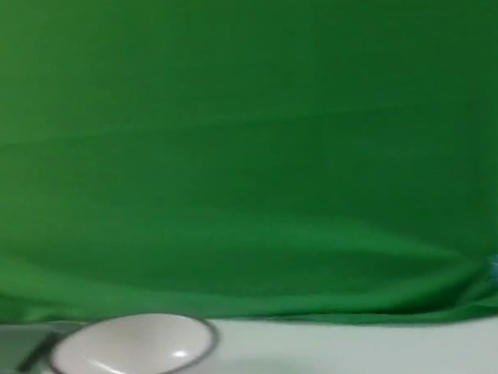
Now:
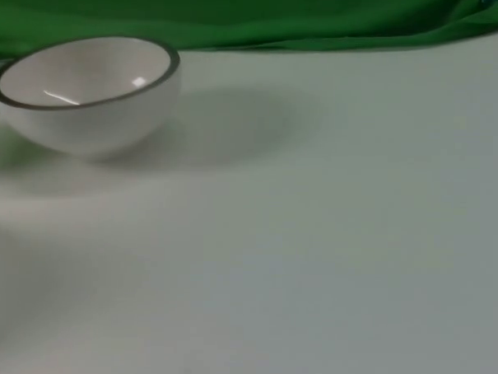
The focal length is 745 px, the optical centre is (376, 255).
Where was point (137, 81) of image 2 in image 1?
[178, 354]
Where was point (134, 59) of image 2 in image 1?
[178, 335]
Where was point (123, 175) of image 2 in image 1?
out of view
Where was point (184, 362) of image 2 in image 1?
out of view
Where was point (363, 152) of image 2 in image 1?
out of view
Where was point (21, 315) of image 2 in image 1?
out of view
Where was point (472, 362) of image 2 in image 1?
out of view
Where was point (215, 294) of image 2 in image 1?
out of view
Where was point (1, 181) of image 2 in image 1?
out of view
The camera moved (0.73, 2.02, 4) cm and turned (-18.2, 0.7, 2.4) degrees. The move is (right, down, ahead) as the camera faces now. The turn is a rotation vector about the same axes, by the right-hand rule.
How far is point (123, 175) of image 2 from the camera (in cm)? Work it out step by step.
In image 1: out of view, so can't triangulate
Estimated depth ≈ 46.5 cm
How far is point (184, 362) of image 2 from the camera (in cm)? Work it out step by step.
In image 1: out of view, so can't triangulate
Estimated depth ≈ 33.2 cm
